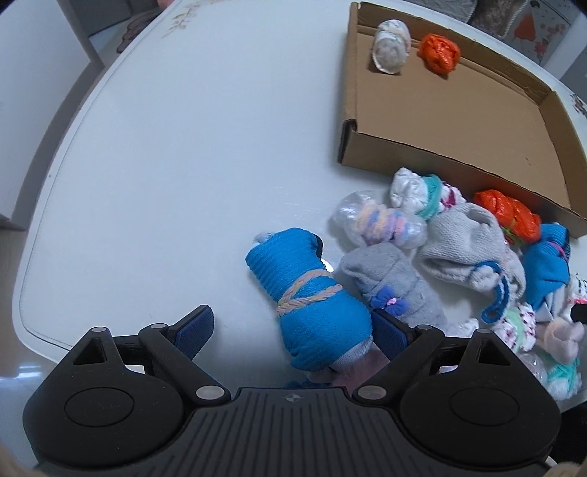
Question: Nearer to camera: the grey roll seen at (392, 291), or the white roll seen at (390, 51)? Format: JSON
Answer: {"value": "grey roll"}

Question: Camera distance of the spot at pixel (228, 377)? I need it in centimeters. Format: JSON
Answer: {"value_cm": 16.7}

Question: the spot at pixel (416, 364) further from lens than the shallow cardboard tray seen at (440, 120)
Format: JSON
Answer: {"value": false}

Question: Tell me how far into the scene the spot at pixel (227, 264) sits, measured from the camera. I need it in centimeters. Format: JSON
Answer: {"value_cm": 18.8}

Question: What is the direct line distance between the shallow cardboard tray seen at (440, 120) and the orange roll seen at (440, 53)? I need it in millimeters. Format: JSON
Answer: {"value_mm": 97}

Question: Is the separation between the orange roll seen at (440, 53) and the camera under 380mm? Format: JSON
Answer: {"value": true}

